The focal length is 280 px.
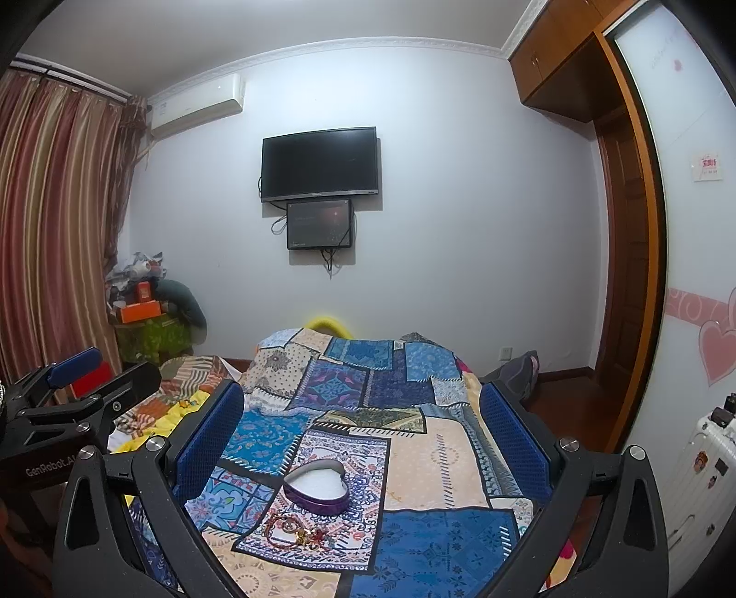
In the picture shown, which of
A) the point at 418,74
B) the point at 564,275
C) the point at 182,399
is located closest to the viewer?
the point at 182,399

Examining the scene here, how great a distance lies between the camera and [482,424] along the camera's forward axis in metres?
0.626

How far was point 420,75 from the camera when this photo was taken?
1438 millimetres

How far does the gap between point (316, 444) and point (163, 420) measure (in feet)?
1.703

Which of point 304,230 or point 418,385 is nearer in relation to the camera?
point 418,385

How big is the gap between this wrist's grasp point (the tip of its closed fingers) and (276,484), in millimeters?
391

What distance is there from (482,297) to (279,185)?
4.745ft

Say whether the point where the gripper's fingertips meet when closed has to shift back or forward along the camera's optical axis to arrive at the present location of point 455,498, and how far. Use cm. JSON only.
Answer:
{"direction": "forward", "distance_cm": 21.5}

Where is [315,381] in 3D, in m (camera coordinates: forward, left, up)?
(0.868, 0.135, -0.241)

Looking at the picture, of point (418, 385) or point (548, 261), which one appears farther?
point (548, 261)

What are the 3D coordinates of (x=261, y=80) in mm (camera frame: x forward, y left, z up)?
(1516, 718, 1650)

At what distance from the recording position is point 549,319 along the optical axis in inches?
65.99

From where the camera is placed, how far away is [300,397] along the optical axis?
78.3 cm

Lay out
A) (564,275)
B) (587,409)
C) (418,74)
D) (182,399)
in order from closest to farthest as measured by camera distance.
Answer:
(182,399)
(587,409)
(418,74)
(564,275)

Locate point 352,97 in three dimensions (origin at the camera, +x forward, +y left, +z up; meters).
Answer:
(1.513, 0.043, 1.365)

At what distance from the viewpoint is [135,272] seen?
1503 millimetres

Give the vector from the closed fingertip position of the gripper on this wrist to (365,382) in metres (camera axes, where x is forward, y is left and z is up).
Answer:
(0.752, -0.022, -0.211)

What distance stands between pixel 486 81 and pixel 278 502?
239.1cm

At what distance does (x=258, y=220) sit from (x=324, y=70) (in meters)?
1.186

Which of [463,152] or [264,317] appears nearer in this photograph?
[463,152]

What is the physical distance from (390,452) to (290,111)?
1.983m

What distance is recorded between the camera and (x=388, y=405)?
29.91 inches

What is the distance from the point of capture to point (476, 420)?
0.653 meters

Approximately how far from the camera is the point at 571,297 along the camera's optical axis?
5.340 feet

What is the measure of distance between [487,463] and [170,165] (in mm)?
2554

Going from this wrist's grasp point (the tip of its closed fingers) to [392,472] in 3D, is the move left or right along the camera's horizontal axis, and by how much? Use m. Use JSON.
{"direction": "right", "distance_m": 0.057}

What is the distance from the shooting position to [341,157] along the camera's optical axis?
1.526 meters
